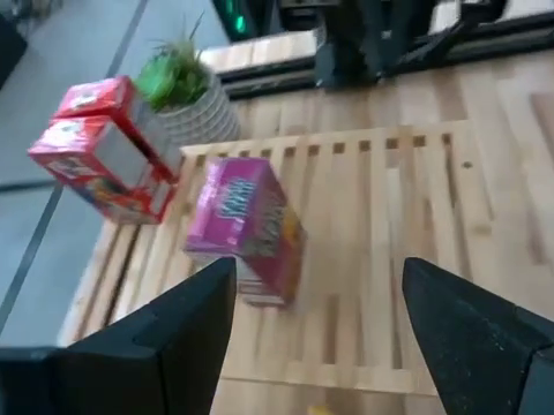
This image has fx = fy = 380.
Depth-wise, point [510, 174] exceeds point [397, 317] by six centimetres.
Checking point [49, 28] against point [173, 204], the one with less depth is point [173, 204].
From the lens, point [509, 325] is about six centimetres away.
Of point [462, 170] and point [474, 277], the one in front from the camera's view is point [474, 277].
